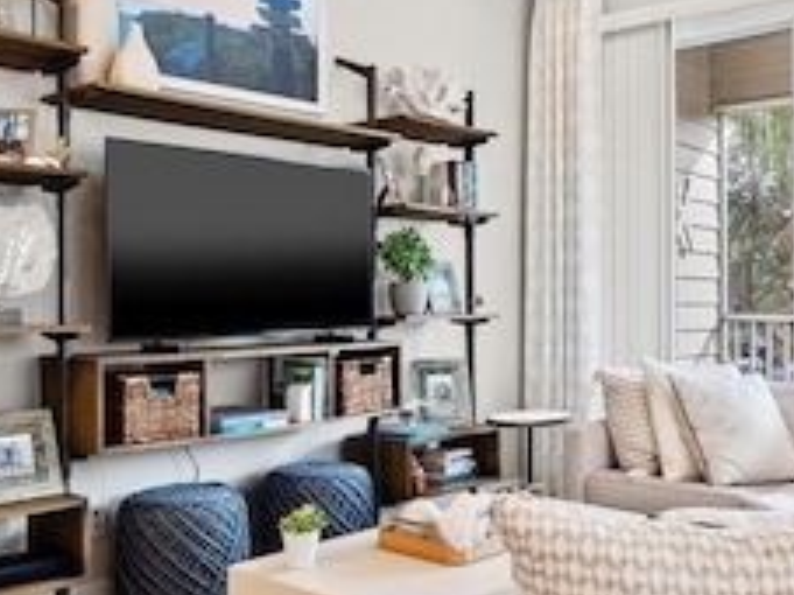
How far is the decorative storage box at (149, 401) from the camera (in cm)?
307.0
